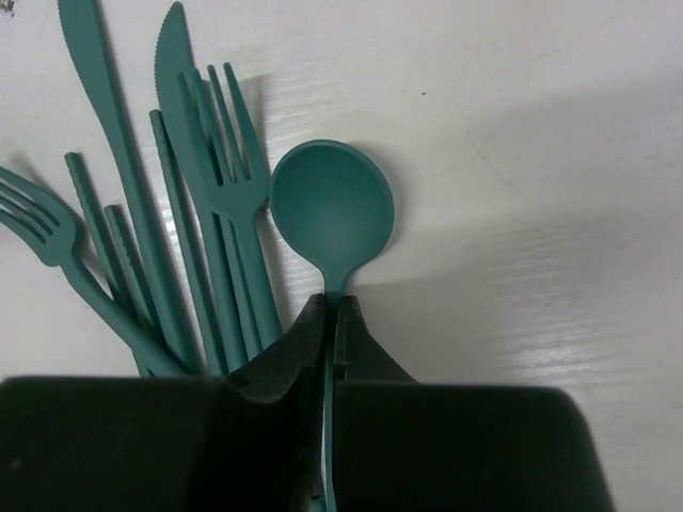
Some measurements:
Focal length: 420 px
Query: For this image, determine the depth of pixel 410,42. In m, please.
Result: Approx. 0.135 meters.
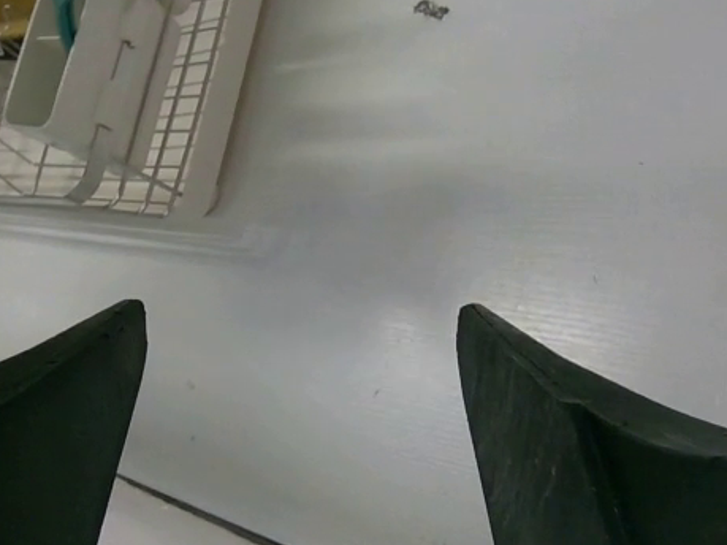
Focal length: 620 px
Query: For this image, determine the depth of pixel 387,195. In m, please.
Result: Approx. 0.433 meters.
